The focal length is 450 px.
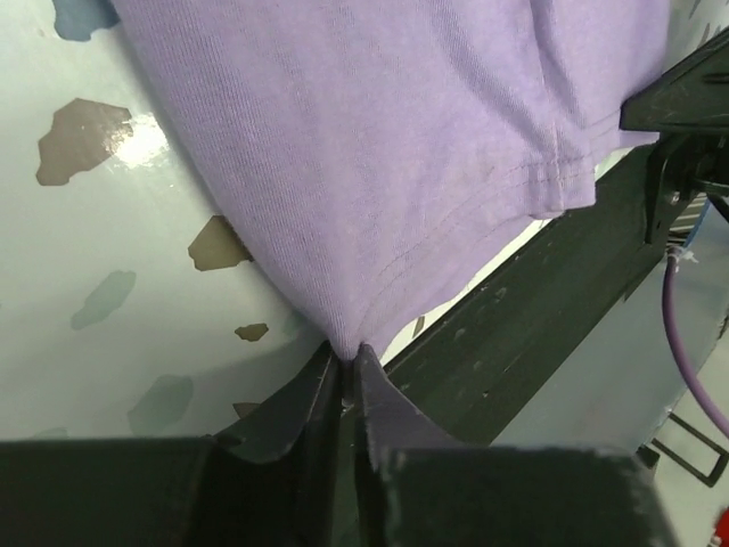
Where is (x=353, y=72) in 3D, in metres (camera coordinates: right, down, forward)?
(-0.005, -0.053, 0.114)

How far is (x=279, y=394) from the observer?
3.81 inches

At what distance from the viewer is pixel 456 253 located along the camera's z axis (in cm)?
16.5

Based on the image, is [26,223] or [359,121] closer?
[26,223]

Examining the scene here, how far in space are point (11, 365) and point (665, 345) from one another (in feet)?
1.91

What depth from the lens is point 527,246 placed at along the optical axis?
21.7cm

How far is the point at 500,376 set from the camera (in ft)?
0.78

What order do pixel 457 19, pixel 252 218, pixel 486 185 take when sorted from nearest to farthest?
pixel 252 218 < pixel 457 19 < pixel 486 185

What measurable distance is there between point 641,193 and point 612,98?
10.7 centimetres

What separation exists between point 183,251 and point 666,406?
2.507 feet

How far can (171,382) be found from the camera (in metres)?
0.12

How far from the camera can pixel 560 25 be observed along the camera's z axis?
6.20 inches

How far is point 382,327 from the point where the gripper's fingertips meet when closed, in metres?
0.01

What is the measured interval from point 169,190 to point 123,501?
3.25 inches

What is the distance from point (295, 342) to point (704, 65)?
0.714ft

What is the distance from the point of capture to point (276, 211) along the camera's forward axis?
4.36 inches

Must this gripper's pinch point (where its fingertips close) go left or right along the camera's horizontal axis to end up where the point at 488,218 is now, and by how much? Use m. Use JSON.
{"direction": "right", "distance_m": 0.052}

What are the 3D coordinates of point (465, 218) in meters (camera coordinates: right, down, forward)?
(0.034, -0.021, 0.161)

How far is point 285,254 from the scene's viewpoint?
11.7 cm

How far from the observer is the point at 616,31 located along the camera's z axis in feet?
0.62

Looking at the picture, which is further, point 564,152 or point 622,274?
point 622,274

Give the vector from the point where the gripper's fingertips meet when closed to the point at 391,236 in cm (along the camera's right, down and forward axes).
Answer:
(1.4, -3.7, -0.6)

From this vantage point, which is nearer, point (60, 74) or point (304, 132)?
point (60, 74)

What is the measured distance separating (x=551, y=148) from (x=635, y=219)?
0.16 meters

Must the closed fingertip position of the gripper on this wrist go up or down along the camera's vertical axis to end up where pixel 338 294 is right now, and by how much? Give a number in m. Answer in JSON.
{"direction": "up", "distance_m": 0.019}

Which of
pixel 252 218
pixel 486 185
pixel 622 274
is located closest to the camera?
pixel 252 218

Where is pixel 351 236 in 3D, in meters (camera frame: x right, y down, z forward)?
(-0.006, -0.012, 0.130)
